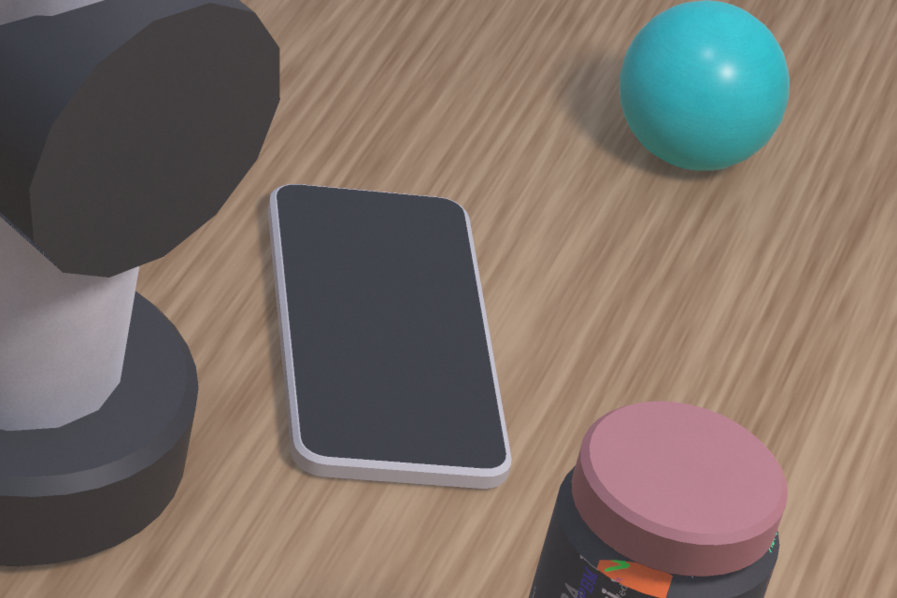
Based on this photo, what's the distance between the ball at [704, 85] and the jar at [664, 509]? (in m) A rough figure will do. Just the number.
0.32
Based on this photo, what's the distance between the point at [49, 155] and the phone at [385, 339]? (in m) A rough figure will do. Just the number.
0.22
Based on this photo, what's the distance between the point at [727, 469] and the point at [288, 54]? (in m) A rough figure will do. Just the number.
0.37
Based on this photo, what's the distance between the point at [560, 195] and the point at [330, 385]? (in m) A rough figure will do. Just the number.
0.15
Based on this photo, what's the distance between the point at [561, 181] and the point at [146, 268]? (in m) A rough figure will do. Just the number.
0.16
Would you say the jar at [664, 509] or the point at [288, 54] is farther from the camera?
point at [288, 54]
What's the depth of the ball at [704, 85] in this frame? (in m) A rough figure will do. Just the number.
1.12
